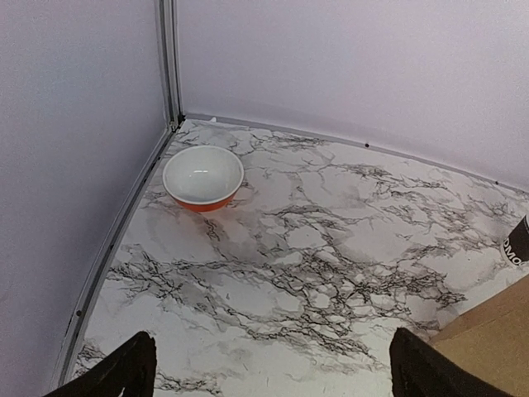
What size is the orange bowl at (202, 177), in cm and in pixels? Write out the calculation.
Actual size ≈ 11.6 cm
Edge pixels: (163, 178), (242, 178)
Size in pixels = 242 − 163 = 79 px
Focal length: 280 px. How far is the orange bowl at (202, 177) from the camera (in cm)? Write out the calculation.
Distance = focal length × actual size ÷ size in pixels = 280 × 11.6 ÷ 79 = 41.1 cm
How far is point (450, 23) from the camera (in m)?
0.35
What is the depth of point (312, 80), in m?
0.50
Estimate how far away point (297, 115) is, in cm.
56.9
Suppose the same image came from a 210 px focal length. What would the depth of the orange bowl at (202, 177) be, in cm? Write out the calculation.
Distance = focal length × actual size ÷ size in pixels = 210 × 11.6 ÷ 79 = 30.8 cm
